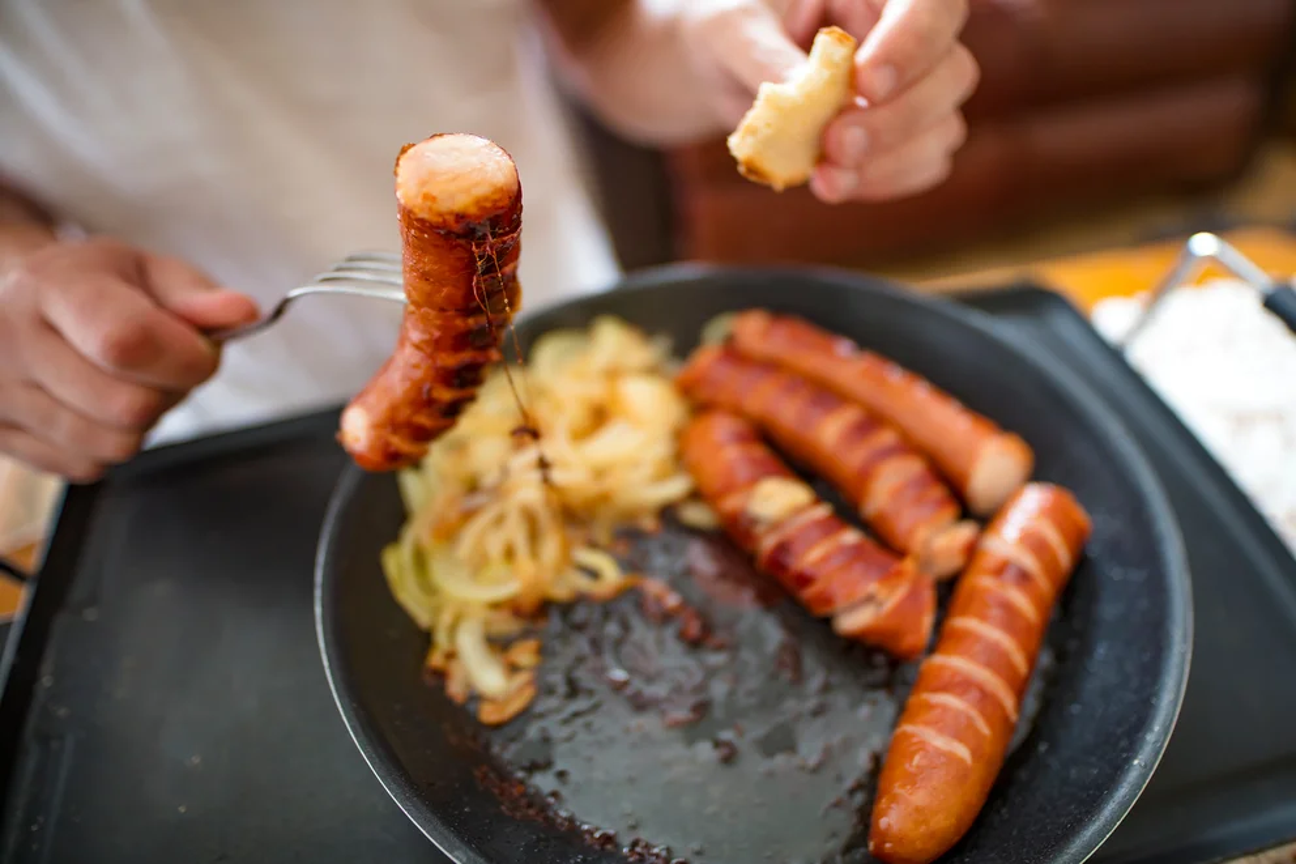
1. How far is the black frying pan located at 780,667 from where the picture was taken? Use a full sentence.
Along the camera's viewing axis, the black frying pan located at 780,667 is 0.357 m out.
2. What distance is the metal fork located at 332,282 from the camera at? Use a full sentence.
Measured from the camera, the metal fork located at 332,282 is 0.306 m away.
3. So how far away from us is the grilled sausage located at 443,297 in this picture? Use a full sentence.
The grilled sausage located at 443,297 has a depth from the camera of 0.279 m.
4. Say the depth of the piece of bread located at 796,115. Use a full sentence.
The depth of the piece of bread located at 796,115 is 0.301 m.
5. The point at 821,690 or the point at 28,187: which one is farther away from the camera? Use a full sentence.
Of the point at 821,690 and the point at 28,187, the more distant from the viewpoint is the point at 28,187.
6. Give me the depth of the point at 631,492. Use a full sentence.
The point at 631,492 lies at roughly 0.403 m from the camera.
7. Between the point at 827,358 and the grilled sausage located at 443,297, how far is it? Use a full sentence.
The real-world distance between the grilled sausage located at 443,297 and the point at 827,358 is approximately 0.199 m.
